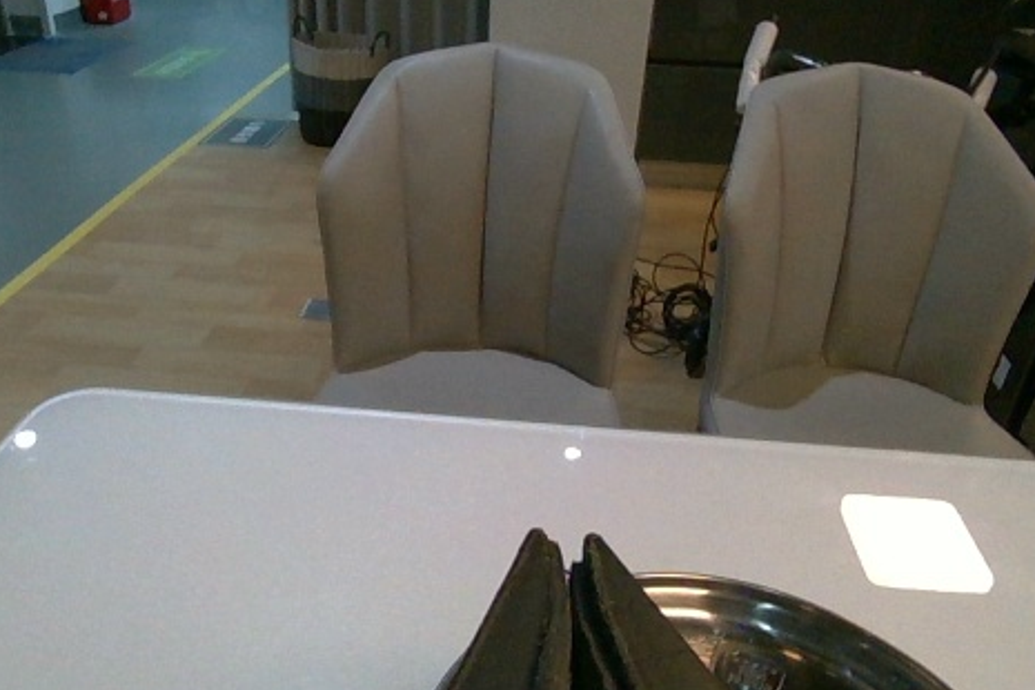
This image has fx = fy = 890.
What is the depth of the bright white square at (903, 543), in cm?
67.5
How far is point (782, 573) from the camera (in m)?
0.64
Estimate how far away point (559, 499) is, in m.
0.70
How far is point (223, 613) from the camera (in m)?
0.58
